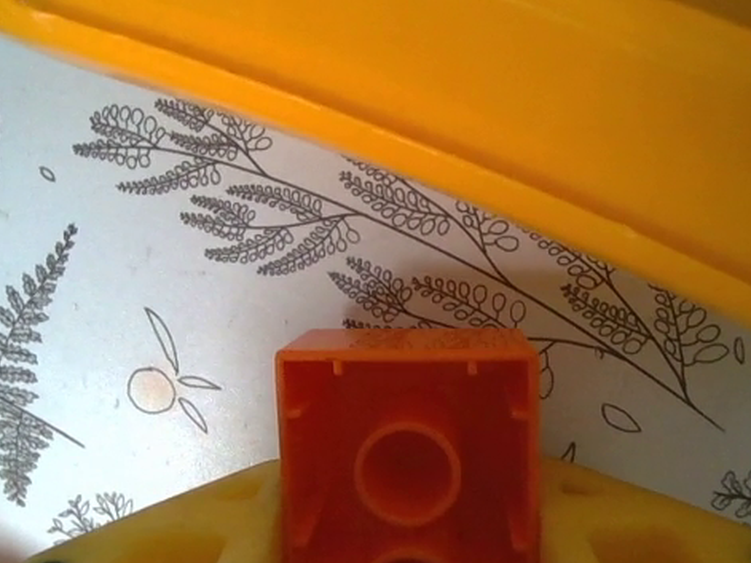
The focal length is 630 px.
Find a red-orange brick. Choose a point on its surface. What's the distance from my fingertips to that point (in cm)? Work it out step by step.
Where the fingertips would meet: at (408, 488), depth: about 9.3 cm
Red-orange brick: at (410, 413), depth: about 7.7 cm
Forward = object depth - fingertip depth = 7.7 - 9.3 = -1.6 cm
Right of the fingertips: about 0.0 cm
Down from the fingertips: about -1.5 cm
Total distance = sqrt(forward^2 + right^2 + down^2) = sqrt((-1.6)^2 + 0.0^2 + (-1.5)^2) = 2.2 cm
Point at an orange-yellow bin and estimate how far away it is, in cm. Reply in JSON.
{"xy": [365, 61], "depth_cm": 5.9}
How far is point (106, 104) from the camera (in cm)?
10.4
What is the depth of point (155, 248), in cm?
10.3
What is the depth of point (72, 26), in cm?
6.7
